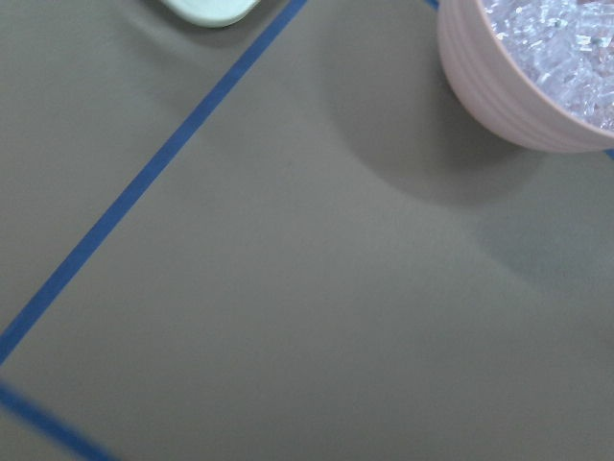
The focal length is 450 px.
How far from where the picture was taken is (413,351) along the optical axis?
11.86 inches

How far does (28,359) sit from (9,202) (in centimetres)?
8.9

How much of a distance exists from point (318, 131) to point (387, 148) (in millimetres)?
53

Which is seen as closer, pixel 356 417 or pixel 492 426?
pixel 356 417

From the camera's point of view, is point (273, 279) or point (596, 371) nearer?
point (273, 279)

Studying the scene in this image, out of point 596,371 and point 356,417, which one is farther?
point 596,371

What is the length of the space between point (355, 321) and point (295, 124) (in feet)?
0.466

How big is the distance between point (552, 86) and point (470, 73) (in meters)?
0.075

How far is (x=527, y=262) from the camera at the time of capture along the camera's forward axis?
344 millimetres

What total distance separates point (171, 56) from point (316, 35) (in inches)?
4.29

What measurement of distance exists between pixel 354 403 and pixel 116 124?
0.231 metres

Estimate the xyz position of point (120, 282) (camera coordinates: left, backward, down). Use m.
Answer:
(0.109, -0.260, 0.029)

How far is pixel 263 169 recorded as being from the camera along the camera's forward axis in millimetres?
300

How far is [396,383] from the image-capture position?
29.3 cm

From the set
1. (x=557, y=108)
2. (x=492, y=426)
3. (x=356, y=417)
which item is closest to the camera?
(x=557, y=108)

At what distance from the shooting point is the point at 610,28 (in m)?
0.322

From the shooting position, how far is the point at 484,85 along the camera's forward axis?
0.281 m

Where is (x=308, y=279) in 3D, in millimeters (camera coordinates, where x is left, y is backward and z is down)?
(-1, -292, 30)

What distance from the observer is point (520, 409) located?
313 mm

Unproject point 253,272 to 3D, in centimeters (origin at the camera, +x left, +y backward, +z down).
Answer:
(3.4, -28.3, 2.5)

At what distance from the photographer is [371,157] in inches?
12.86

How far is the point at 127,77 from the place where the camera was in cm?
28.8

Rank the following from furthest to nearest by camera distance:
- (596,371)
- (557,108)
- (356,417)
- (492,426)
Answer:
(596,371) → (492,426) → (356,417) → (557,108)
